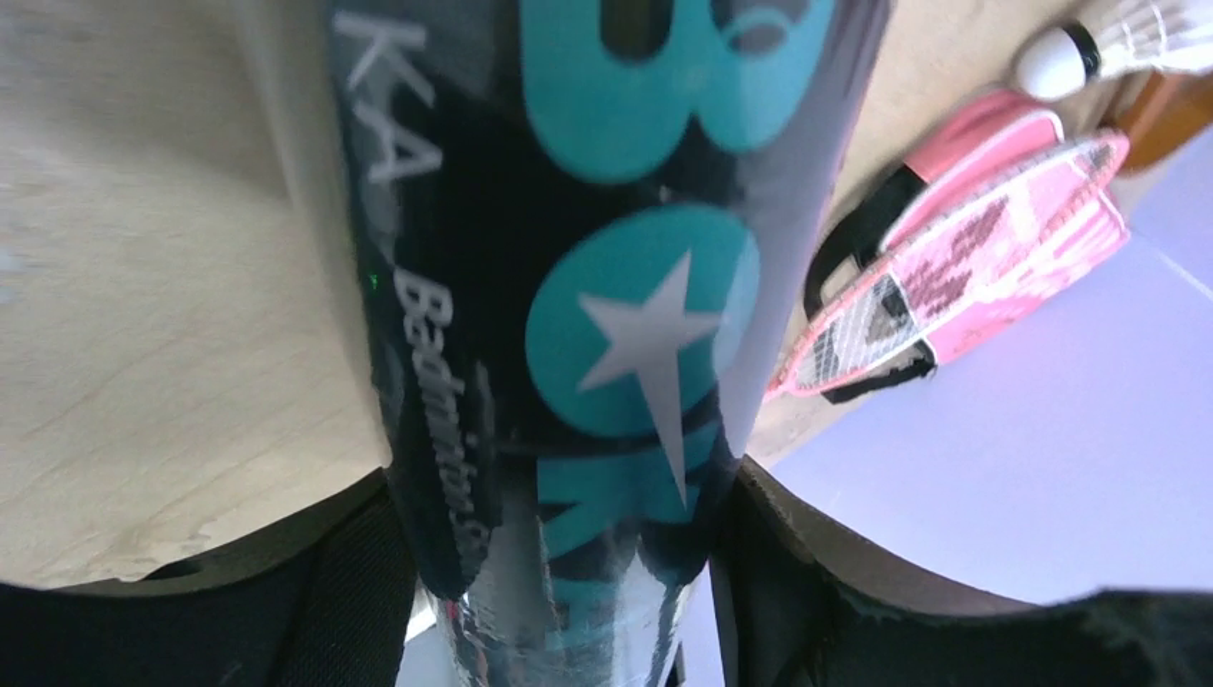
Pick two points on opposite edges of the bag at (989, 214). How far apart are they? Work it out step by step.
Actual span ≈ 20.0 cm
Edge pixels: (792, 353), (1107, 132)
Apparent span = √((1107 − 792)² + (353 − 132)²) = 385 px
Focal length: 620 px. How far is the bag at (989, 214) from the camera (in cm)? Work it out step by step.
Distance = focal length × actual span ÷ apparent span = 620 × 20.0 ÷ 385 = 32.2 cm
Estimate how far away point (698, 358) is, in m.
0.07
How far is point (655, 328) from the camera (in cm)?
6.6
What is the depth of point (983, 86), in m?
0.27
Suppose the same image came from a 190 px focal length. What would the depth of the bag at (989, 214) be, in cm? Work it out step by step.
Distance = focal length × actual span ÷ apparent span = 190 × 20.0 ÷ 385 = 9.9 cm
